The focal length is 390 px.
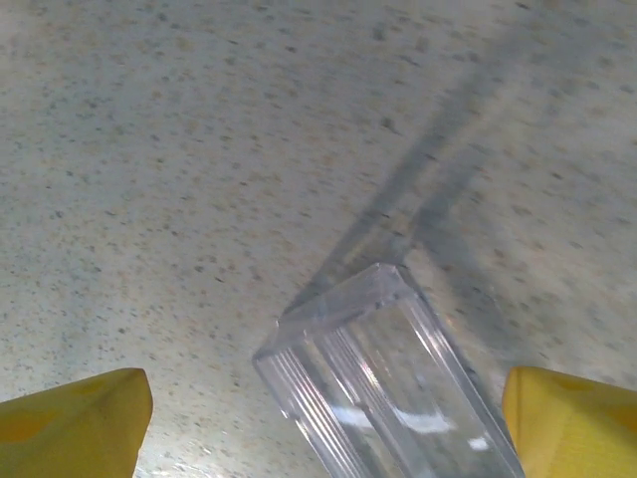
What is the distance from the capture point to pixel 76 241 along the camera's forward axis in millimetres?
217

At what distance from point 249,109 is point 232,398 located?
0.14 m

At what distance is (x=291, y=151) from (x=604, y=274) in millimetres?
121

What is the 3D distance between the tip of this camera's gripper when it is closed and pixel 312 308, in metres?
0.08

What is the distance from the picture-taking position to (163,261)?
196 mm

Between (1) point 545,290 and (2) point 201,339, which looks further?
(2) point 201,339

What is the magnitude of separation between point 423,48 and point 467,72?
1.7 centimetres

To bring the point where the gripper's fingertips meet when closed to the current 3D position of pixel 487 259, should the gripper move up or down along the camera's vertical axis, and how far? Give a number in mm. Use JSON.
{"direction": "up", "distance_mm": 29}

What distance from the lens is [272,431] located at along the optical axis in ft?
0.63

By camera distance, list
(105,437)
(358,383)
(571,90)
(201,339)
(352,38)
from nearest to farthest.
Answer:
1. (105,437)
2. (571,90)
3. (352,38)
4. (358,383)
5. (201,339)

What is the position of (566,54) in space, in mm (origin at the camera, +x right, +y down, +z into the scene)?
(77, -59, 120)

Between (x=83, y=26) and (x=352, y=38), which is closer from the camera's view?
(x=352, y=38)

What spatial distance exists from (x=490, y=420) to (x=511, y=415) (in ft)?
0.24

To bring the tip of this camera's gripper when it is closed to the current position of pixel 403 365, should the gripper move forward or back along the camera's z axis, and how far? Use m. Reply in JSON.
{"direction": "forward", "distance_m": 0.068}

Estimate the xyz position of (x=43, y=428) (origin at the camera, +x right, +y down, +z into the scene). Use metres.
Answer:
(-0.046, 0.031, 0.064)

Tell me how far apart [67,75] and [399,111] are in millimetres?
170

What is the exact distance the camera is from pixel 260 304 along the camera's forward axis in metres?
0.18

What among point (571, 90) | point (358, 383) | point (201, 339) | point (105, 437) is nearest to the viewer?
point (105, 437)

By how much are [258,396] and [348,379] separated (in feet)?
0.17

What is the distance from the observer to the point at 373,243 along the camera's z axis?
155mm

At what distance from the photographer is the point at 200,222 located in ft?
0.60

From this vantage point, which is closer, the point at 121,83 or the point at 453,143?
the point at 453,143

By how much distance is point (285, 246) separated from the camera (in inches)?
6.68

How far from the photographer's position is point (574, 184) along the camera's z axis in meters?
0.13

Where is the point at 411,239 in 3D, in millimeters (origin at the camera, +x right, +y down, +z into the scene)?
(35, -1, 149)

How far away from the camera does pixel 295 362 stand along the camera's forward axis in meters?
0.18

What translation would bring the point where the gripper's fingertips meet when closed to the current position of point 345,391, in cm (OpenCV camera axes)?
(1.0, 3.2, 8.0)
